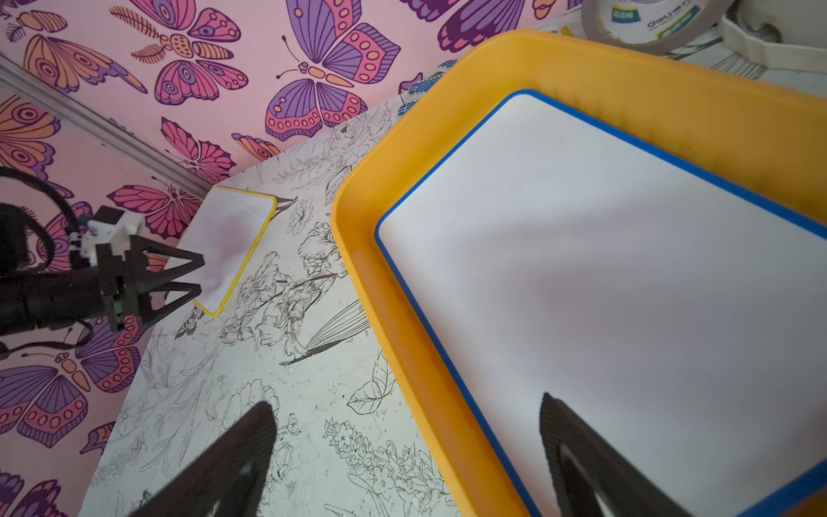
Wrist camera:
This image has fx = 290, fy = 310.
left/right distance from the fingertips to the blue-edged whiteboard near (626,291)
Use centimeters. right by 14.3
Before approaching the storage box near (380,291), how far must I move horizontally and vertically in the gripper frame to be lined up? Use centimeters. left by 2.4, down by 5.2
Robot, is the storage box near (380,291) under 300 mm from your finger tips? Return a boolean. true
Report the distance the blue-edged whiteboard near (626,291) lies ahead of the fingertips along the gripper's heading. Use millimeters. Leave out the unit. 99
